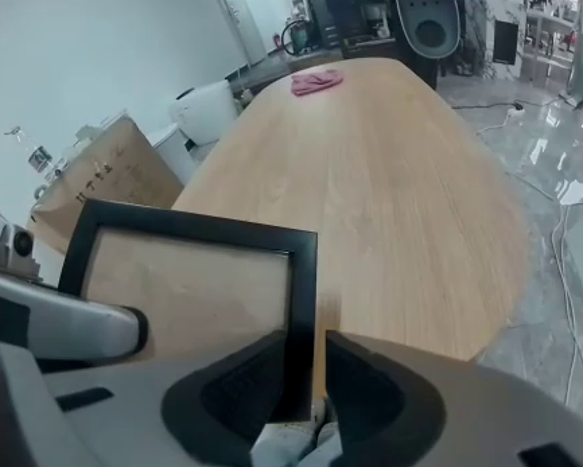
Is the distance from the camera to the spot at x=128, y=123 greater than the distance to the spot at x=178, y=182?
a. Yes
b. No
b
What's the depth to the spot at x=199, y=85?
a. 1905 mm
b. 964 mm
c. 488 mm
a
Compute the depth of the spot at x=167, y=132 in camera coordinates.
a. 592 mm
b. 332 mm
c. 1055 mm
c
Is the spot at x=271, y=201 less than 400 mm from the camera?
a. No
b. Yes
b
camera to the spot at x=206, y=58 distance pls
a. 1943 mm
b. 1194 mm
c. 3162 mm
d. 5146 mm
a
What's the z-distance of the spot at x=290, y=205 from the camera?
a. 235 mm
b. 128 mm
c. 69 mm
a
